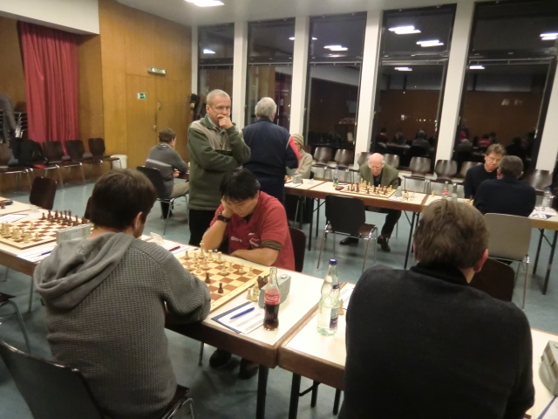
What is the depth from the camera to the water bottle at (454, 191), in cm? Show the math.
Edge pixels: (454, 182), (453, 200)
Actual span across the view ≈ 19.9 cm
Apparent span = √((454 − 453)² + (200 − 182)²) = 18 px
Focal length ≈ 390 px
Depth = focal length × actual span ÷ apparent span = 390 × 19.9 ÷ 18 = 431.2 cm
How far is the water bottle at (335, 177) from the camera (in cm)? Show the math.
Edge pixels: (335, 168), (335, 186)
Actual span across the view ≈ 23.1 cm
Apparent span = 186 − 168 = 18 px
Depth = focal length × actual span ÷ apparent span = 390 × 23.1 ÷ 18 = 500.5 cm
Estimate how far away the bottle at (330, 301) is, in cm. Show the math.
Edge pixels: (335, 259), (325, 335)
Actual span across the view ≈ 28.5 cm
Apparent span = √((335 − 325)² + (335 − 259)²) = 77 px
Depth = focal length × actual span ÷ apparent span = 390 × 28.5 ÷ 77 = 144.4 cm
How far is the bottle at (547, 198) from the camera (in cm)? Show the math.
Edge pixels: (549, 187), (545, 207)
Actual span across the view ≈ 21.7 cm
Apparent span = √((549 − 545)² + (207 − 187)²) = 20 px
Depth = focal length × actual span ÷ apparent span = 390 × 21.7 ÷ 20 = 423.1 cm
